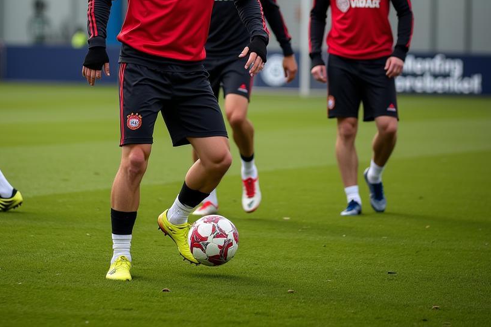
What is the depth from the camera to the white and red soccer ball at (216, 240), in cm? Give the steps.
Edge pixels: (213, 214), (213, 266)
Real span parallel to the image plane: about 26.8 cm
Apparent span = 266 - 214 = 52 px
Focal length: about 1910 px
Depth = focal length * real span / apparent span = 1910 * 26.8 / 52 = 984.4 cm
